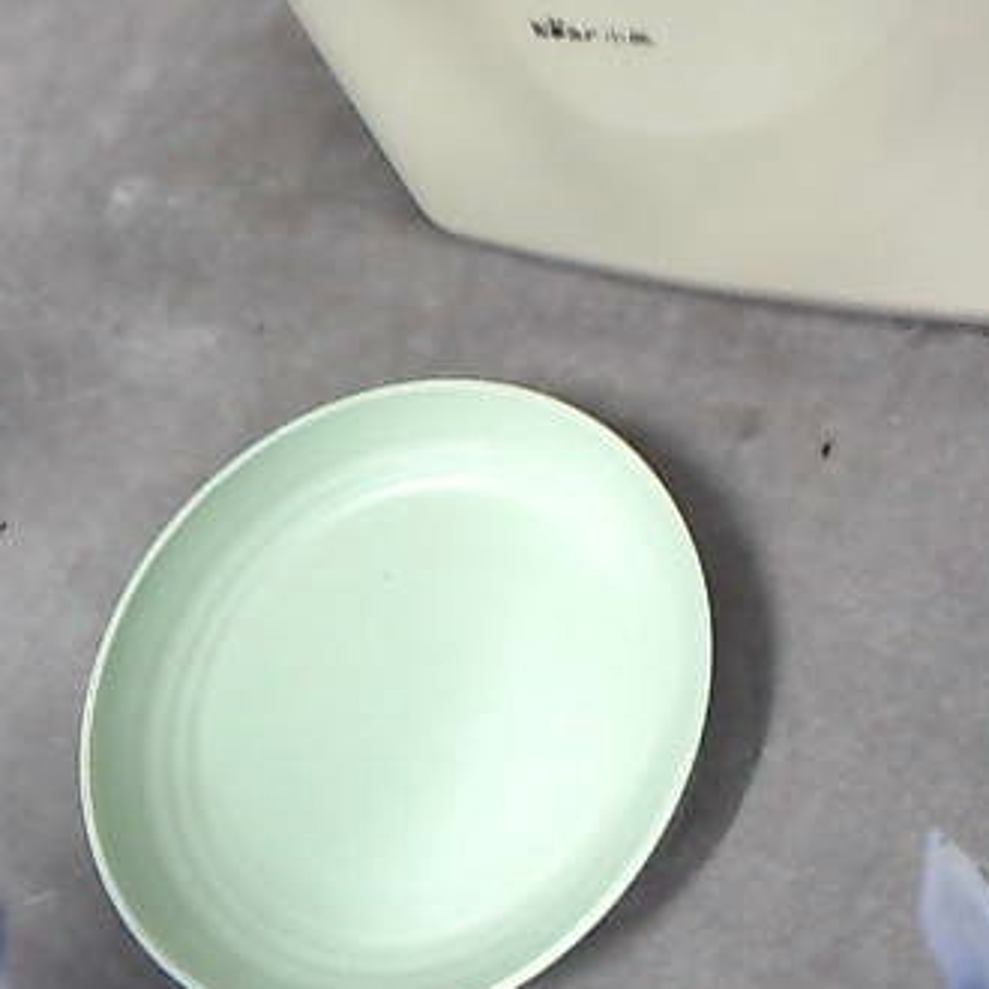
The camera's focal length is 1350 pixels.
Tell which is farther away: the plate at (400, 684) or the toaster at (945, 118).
the plate
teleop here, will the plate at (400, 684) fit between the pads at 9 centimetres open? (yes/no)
No
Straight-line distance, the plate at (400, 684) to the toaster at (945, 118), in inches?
Close to 8.2 inches.
